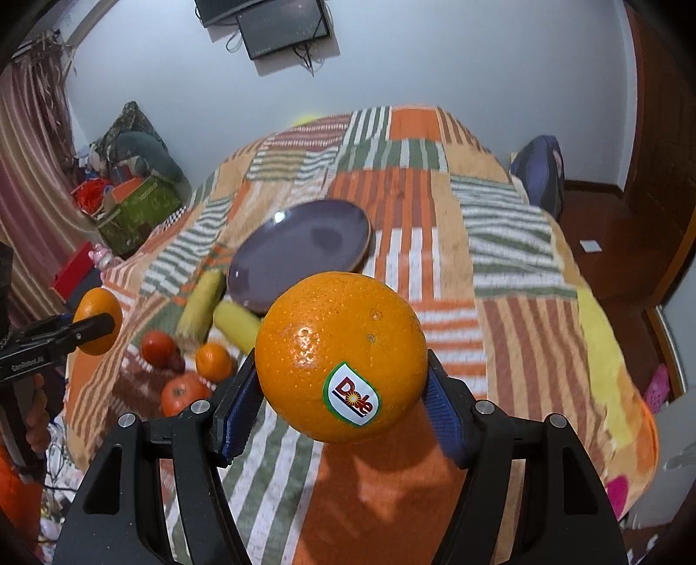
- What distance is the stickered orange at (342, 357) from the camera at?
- It's 77mm away.
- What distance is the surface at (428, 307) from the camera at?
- It's 236mm away.
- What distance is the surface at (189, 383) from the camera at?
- It's 188mm away.
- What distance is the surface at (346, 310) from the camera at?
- It's 86mm away.
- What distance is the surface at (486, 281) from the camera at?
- It's 234mm away.
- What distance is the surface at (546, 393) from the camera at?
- It's 145mm away.
